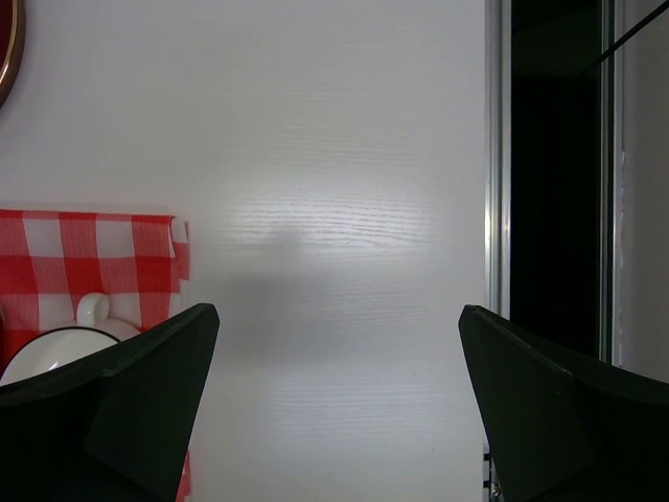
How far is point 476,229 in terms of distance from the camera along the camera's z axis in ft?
1.301

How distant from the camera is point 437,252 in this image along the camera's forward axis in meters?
0.392

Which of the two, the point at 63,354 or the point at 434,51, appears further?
the point at 434,51

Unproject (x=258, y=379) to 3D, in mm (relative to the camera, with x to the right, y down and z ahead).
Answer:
(-77, 113, 377)

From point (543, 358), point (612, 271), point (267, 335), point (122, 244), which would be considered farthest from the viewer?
point (612, 271)

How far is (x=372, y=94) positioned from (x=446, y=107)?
0.072 m

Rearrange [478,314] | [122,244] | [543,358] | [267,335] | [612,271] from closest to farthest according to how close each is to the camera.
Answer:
[543,358]
[478,314]
[122,244]
[267,335]
[612,271]

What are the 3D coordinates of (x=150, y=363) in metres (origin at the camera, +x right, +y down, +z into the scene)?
(-0.048, 0.027, 0.102)

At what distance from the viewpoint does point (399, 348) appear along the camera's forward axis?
1.288 feet

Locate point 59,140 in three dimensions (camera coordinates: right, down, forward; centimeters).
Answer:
(-23.9, -9.7, 34.3)

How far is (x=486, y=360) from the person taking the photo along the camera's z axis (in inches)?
4.72

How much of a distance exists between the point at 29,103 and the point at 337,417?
0.382m

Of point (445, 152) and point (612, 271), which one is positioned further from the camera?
point (612, 271)

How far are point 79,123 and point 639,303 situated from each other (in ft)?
1.907

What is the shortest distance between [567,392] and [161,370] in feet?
0.312

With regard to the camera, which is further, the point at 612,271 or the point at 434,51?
the point at 612,271

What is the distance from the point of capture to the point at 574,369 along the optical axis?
8.3 cm

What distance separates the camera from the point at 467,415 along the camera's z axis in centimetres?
40.6

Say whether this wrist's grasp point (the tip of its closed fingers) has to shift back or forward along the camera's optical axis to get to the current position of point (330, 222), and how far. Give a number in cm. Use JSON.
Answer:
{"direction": "forward", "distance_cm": 22.8}

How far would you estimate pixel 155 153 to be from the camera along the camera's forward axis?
0.353 metres

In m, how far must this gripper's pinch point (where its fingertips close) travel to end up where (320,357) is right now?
0.246

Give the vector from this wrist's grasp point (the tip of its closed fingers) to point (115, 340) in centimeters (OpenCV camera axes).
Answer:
(-16.7, 4.2, 15.7)

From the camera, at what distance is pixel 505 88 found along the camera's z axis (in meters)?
0.401

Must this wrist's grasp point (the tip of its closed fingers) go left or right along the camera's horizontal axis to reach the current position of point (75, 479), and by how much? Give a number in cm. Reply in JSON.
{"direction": "left", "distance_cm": 4.6}

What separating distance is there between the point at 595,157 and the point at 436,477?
1.257ft

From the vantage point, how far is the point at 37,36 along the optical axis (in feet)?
1.104

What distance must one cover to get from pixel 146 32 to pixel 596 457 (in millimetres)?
414
